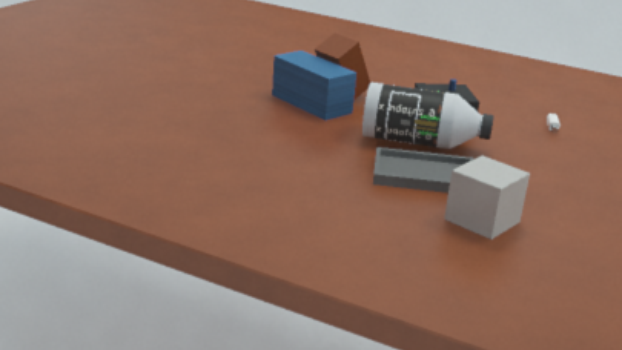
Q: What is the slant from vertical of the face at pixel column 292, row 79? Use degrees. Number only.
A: 0
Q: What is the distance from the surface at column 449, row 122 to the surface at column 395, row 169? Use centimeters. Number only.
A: 9.4
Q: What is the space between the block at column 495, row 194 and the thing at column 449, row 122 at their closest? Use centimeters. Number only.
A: 12.0
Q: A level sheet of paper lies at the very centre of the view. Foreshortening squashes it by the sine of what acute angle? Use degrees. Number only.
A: 25
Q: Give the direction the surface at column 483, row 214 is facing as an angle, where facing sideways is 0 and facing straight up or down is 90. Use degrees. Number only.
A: 0
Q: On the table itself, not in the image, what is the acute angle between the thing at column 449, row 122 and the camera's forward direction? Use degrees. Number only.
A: 80
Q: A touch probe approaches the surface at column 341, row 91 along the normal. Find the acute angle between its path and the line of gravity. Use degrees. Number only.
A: 90
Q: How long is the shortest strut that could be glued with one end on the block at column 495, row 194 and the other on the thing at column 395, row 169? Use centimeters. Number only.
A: 1.9
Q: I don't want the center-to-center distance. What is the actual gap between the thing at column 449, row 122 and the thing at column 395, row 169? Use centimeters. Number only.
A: 2.6
